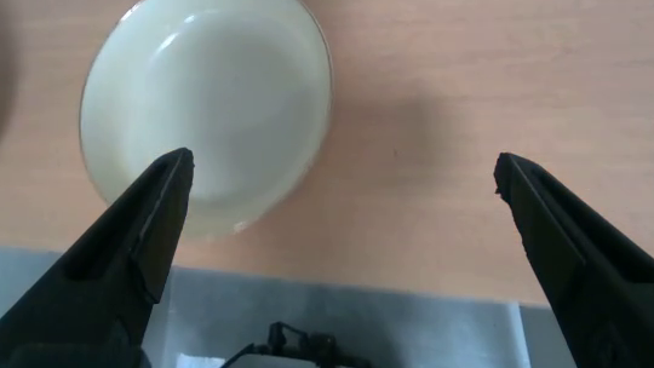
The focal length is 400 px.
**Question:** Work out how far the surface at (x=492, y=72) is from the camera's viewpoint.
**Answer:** 0.21 meters.

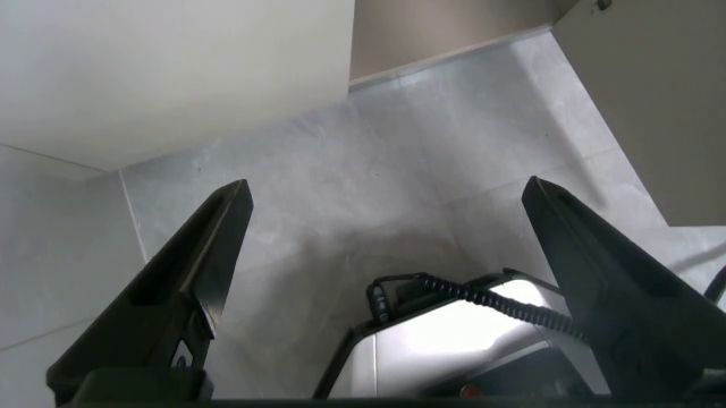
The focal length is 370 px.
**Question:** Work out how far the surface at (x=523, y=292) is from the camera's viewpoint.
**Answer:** 0.47 meters.

